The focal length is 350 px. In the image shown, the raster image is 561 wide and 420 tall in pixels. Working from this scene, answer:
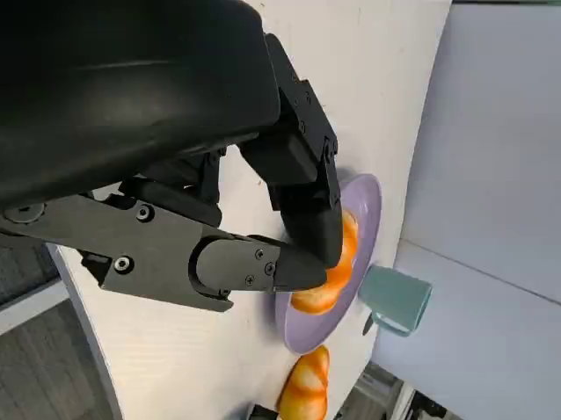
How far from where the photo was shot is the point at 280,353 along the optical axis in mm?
376

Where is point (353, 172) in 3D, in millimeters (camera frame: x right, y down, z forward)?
(83, -42, 391)

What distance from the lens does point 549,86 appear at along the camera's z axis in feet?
1.464

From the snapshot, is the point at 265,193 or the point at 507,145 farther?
the point at 507,145

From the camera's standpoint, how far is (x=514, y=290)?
56.7cm

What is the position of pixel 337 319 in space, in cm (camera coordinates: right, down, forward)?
(6.9, 13.4, 42.2)

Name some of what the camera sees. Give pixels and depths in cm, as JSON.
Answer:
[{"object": "table bread", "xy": [308, 387], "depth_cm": 41.4}, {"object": "plate", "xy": [372, 206], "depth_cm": 41.1}]

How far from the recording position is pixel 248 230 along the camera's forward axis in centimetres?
25.3

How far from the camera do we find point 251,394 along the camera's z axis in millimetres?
348

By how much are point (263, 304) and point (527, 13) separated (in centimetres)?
49.2

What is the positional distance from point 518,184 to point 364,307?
1.071ft

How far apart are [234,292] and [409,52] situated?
0.355 metres

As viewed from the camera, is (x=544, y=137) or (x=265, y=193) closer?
(x=265, y=193)

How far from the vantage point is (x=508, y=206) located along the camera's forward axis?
0.528m

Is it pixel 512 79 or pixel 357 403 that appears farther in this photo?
pixel 357 403

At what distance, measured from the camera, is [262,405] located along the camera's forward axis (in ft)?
1.254

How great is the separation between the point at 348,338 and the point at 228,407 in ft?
1.153

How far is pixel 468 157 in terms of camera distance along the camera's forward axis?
21.42 inches
